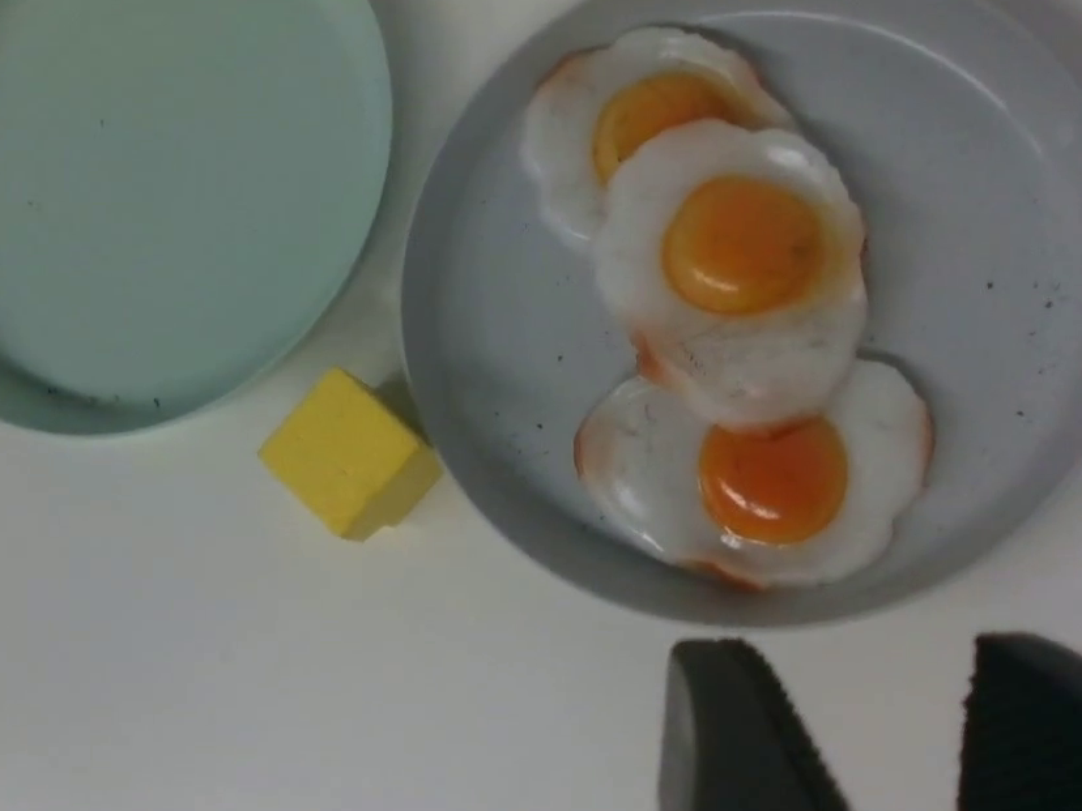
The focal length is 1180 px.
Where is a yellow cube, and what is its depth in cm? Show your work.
Location: (353, 462)
Edges: (296, 408), (407, 514)
Span in pixels = sqrt((407 - 296)**2 + (514 - 408)**2) = 153 px
True span ~ 4.5 cm
Depth = focal length * true span / span in pixels = 1180 * 4.5 / 153 = 34.7 cm
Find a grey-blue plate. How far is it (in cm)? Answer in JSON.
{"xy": [957, 126], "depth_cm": 32.2}
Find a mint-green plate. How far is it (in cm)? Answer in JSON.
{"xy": [127, 171], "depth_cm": 39.8}
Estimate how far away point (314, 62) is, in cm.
38.2
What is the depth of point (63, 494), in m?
0.388
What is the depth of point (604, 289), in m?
0.329
